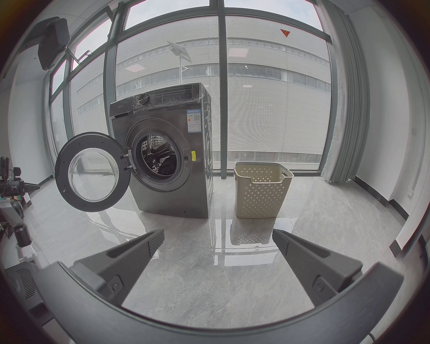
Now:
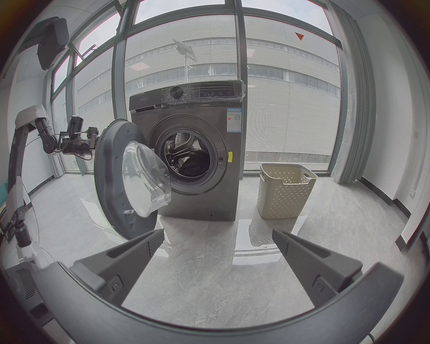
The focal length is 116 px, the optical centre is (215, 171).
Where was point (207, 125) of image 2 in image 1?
[170, 127]
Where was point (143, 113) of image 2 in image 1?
[120, 119]
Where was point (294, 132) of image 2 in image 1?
[279, 130]
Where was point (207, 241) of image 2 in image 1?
[178, 236]
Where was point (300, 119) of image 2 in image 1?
[286, 117]
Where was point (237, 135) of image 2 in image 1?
[197, 135]
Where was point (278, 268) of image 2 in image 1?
[243, 269]
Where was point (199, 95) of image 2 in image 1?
[162, 100]
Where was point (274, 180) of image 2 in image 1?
[243, 178]
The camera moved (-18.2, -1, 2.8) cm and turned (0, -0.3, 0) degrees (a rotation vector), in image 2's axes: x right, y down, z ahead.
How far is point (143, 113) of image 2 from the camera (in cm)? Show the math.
Same point in image 1: (120, 119)
Lens distortion: too large to triangulate
Depth by eye ~ 49.8 cm
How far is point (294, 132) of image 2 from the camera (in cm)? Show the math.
Same point in image 1: (279, 130)
Lens distortion: too large to triangulate
Depth by eye ~ 117.9 cm
